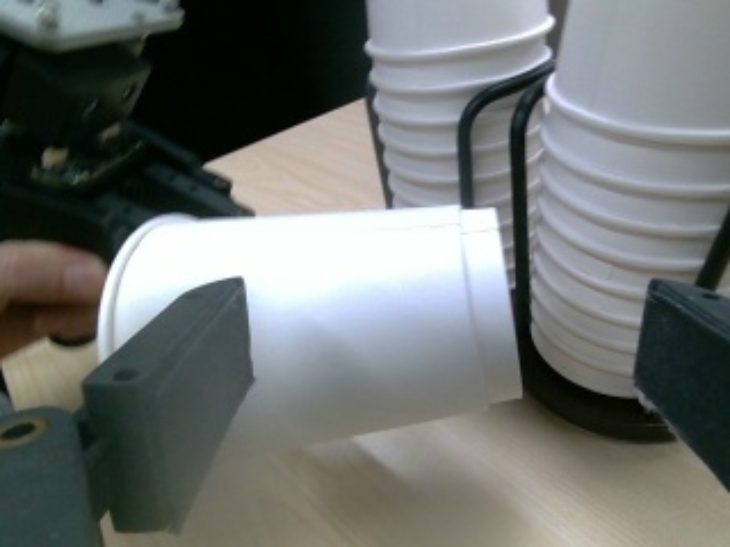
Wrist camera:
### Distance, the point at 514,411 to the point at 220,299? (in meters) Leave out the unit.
0.17

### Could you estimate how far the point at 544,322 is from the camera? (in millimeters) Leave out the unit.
211

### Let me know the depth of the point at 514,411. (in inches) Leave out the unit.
9

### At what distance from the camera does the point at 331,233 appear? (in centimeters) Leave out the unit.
14

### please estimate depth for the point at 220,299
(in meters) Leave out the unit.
0.09

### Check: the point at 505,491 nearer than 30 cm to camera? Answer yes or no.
yes

